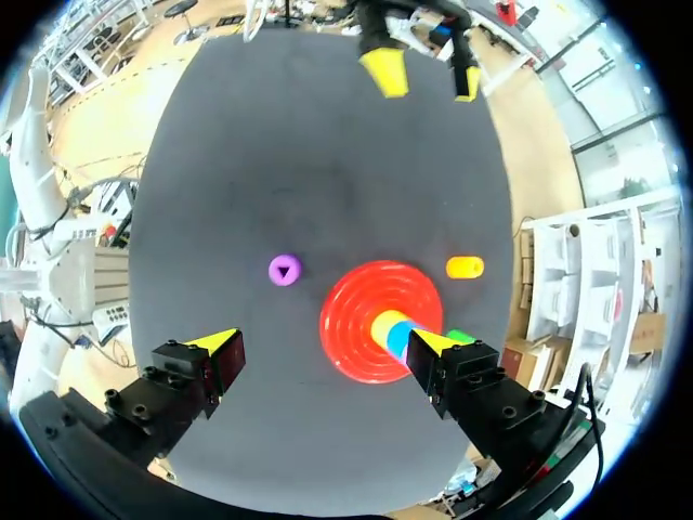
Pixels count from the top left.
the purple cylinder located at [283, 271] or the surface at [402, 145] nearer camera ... the purple cylinder located at [283, 271]
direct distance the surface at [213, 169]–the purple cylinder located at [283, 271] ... 187 mm
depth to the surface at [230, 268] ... 280 mm
